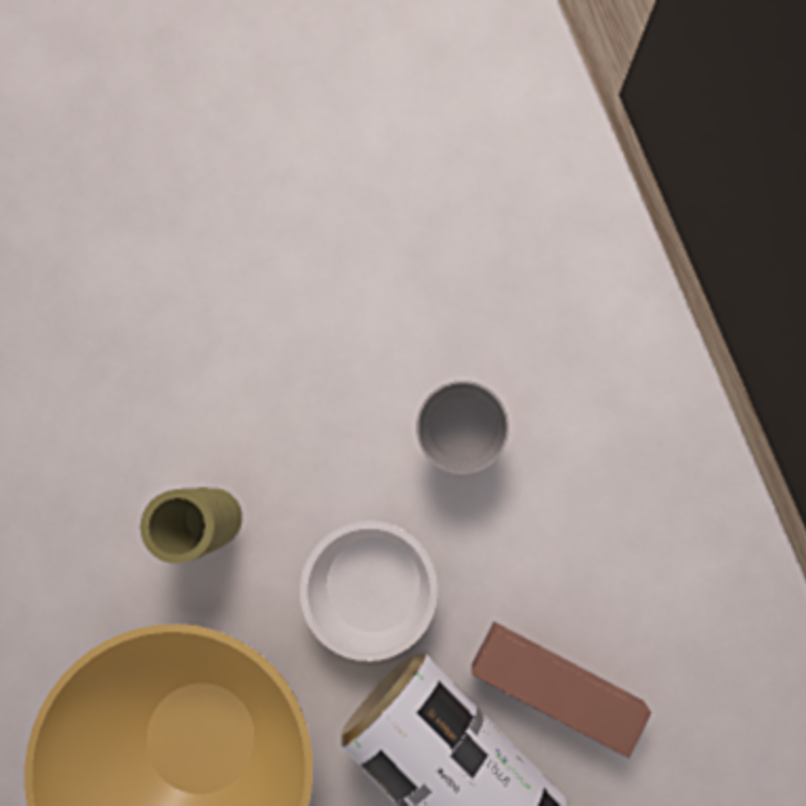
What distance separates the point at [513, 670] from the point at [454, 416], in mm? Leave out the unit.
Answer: 154
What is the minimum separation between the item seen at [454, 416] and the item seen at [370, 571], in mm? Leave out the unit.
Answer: 44
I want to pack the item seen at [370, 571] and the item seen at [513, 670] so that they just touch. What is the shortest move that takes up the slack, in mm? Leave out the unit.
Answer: 35
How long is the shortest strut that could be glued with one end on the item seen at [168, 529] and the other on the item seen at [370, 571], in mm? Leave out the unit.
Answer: 48
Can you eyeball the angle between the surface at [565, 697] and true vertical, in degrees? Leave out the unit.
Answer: 90
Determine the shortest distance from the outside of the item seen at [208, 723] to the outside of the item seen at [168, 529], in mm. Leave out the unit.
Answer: 33
